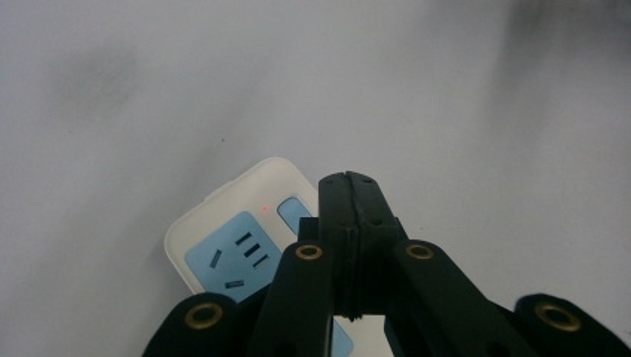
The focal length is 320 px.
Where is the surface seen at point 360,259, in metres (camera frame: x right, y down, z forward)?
(0.011, 0.019, 0.075)

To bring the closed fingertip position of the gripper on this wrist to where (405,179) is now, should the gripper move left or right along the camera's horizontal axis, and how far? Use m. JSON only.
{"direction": "right", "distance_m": 0.045}

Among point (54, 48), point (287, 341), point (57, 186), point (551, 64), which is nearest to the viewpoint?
point (287, 341)

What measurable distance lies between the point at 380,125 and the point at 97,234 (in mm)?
171

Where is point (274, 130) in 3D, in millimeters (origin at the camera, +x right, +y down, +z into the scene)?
(-25, -30, 197)

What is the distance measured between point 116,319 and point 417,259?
156 millimetres

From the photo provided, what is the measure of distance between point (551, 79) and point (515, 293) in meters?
0.16

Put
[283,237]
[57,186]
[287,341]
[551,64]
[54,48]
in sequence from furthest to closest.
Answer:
[551,64], [54,48], [57,186], [283,237], [287,341]

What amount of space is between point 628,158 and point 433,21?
0.17 meters

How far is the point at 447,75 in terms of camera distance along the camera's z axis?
0.744ft

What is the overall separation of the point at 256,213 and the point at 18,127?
0.15 m

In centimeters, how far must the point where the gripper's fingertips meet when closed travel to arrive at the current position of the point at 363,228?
3.9

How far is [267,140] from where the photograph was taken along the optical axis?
7.66 inches

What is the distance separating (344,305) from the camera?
77mm

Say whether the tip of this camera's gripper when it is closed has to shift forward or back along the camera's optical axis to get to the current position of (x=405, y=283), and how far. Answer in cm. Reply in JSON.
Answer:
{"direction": "back", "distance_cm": 5.2}

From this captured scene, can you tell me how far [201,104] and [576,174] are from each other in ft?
0.81

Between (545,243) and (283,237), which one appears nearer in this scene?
(283,237)

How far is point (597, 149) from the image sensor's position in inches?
8.64

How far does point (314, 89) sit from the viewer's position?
8.29 inches

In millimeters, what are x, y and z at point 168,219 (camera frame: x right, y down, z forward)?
(-79, 22, 173)

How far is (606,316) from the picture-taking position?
180 mm

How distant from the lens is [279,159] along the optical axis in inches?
6.31

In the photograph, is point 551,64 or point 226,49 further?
point 551,64

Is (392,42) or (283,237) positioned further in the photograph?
(392,42)

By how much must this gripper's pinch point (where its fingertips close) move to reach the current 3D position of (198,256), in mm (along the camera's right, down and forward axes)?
(-60, 26, 27)

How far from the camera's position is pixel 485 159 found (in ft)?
0.68

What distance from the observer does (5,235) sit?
162 mm
